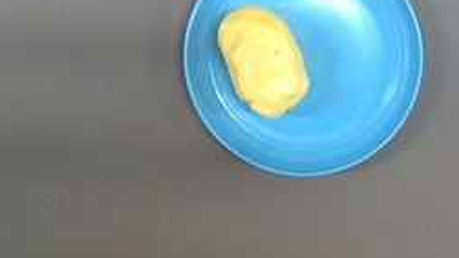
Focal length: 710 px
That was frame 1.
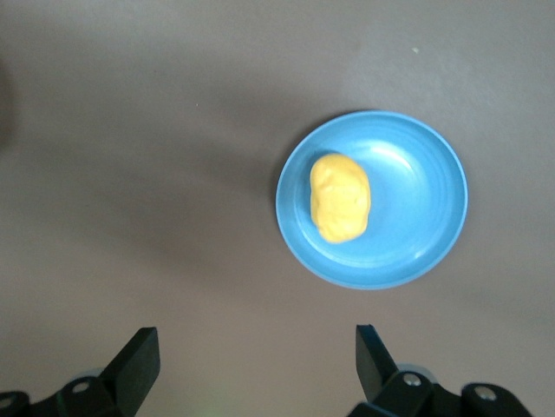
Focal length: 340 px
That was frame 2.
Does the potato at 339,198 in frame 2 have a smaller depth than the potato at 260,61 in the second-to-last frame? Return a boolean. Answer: true
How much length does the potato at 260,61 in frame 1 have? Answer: 8.8 centimeters
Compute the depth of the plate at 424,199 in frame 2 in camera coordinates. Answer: 35.6 centimeters
